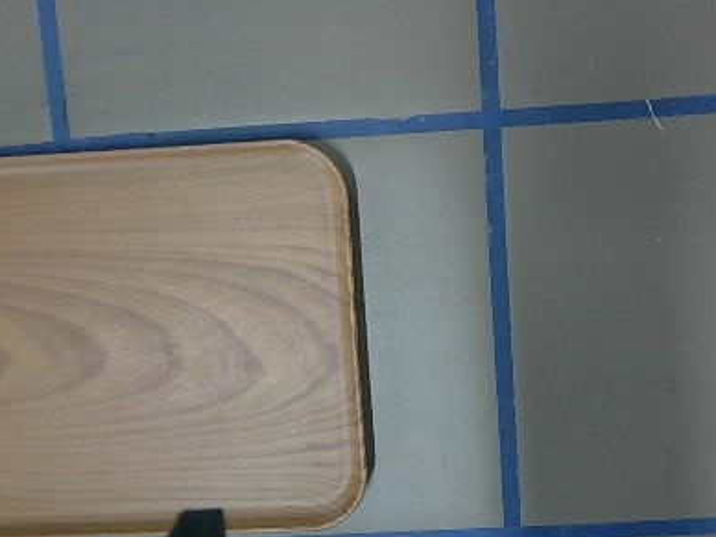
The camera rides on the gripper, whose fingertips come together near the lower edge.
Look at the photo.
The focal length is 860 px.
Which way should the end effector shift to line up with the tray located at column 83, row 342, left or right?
left
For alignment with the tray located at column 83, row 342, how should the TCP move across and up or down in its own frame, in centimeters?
left 20.8; down 5.1
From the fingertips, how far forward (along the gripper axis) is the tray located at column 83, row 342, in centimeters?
33.3
